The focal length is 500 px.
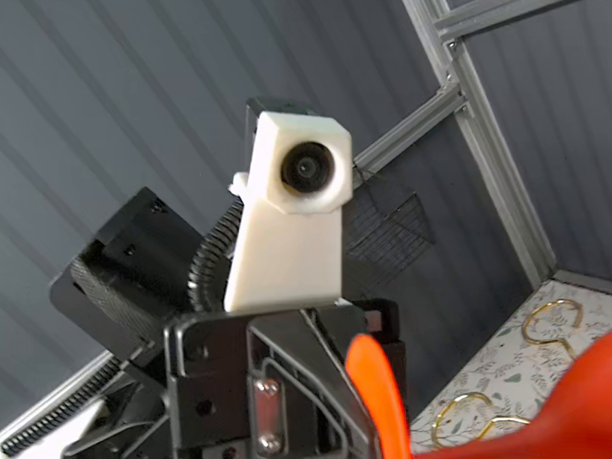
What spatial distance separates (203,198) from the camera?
752 millimetres

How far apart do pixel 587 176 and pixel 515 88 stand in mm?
171

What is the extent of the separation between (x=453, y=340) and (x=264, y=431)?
0.771m

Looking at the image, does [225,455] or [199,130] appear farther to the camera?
[199,130]

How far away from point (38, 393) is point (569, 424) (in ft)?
2.339

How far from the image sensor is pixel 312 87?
785 millimetres

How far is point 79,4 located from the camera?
0.693 metres

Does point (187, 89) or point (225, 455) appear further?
point (187, 89)

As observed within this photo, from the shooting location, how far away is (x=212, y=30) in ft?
2.419

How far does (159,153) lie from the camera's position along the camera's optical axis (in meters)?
0.730

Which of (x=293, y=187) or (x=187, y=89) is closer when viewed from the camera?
(x=293, y=187)

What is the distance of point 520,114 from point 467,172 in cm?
13.8

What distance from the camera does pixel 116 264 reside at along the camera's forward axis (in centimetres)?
27.5

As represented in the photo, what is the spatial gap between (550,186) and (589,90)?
209 mm

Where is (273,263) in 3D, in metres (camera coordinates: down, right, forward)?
(0.014, -0.011, 0.215)

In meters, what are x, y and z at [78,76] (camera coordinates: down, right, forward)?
(-0.160, -0.248, 0.699)

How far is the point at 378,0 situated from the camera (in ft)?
2.635

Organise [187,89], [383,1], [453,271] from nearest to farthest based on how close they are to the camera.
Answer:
[187,89]
[383,1]
[453,271]

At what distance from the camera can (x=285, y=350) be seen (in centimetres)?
18.3

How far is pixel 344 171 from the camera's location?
205 mm

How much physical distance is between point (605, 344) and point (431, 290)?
742mm

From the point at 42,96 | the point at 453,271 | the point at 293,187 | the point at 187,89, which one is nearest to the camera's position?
the point at 293,187

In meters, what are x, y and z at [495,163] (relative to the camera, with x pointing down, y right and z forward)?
(-0.113, 0.339, 0.872)
